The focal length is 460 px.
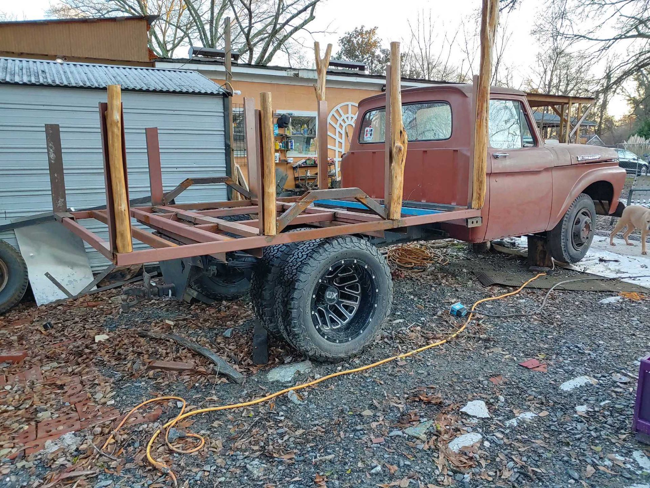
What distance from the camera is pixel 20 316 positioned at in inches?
189

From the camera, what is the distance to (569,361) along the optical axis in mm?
3486

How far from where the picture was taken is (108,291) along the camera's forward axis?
541 cm

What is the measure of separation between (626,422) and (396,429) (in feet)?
4.44

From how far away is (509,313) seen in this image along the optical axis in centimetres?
450

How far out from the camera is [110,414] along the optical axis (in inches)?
111

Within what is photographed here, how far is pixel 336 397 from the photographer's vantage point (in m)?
3.02

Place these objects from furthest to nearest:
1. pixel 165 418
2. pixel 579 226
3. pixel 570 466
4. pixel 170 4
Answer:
pixel 170 4 → pixel 579 226 → pixel 165 418 → pixel 570 466

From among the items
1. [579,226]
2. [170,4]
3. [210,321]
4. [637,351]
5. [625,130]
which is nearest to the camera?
[637,351]

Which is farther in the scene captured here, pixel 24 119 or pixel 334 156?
pixel 334 156

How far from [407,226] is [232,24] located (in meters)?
20.6

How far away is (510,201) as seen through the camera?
463 cm

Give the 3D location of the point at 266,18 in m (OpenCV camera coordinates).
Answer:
(-2.56, -9.81, 19.98)

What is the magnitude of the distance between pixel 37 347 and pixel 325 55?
4.18 metres

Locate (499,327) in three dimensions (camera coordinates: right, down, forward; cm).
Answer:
(159, 76, 416)

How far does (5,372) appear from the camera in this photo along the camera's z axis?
11.0 ft

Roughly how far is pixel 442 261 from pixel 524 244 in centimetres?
184

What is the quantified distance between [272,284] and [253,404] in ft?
2.68

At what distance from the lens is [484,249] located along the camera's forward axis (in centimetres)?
674

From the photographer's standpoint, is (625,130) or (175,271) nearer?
(175,271)

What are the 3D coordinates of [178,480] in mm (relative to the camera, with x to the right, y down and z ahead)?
(-726, 1168, 2268)

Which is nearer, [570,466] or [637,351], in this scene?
[570,466]

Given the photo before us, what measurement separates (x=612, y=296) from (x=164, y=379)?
15.2 feet
